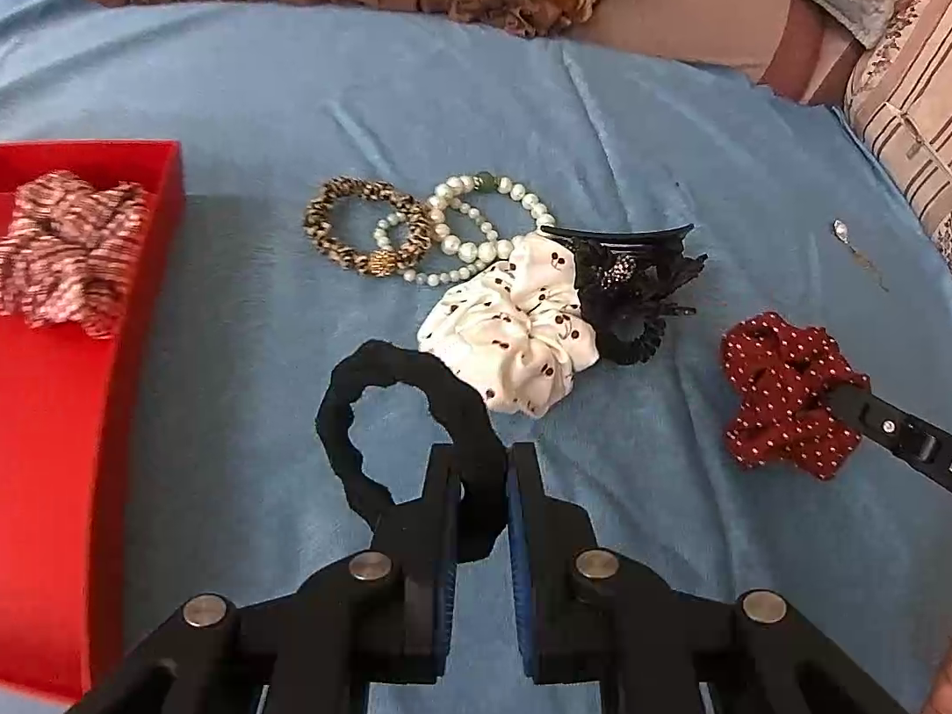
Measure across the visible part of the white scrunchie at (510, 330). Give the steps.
Real span ≈ 6.0 cm
Edges: (470, 279), (576, 370)
Apparent span = √((576 - 470)² + (370 - 279)²) = 140 px
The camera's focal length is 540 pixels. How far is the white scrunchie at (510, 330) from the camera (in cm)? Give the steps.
Distance from the camera = focal length × real span / apparent span = 540 × 6.0 / 140 = 23.1 cm
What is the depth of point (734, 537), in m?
0.221
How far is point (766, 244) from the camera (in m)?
0.357
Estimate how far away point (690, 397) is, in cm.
26.2
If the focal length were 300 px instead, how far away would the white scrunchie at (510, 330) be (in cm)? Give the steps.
Distance from the camera = focal length × real span / apparent span = 300 × 6.0 / 140 = 12.9 cm
